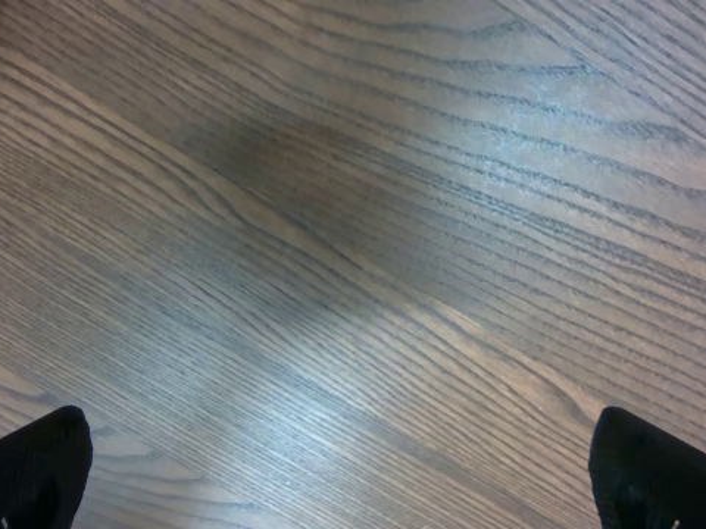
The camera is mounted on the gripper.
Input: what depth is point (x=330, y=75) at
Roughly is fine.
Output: 21 centimetres
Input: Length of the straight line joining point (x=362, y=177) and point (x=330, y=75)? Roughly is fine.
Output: 5 centimetres
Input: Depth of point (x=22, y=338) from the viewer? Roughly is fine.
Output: 26 centimetres
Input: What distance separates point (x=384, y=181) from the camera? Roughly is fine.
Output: 22 centimetres
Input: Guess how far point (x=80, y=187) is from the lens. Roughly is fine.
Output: 23 centimetres
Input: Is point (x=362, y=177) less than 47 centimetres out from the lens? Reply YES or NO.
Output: YES
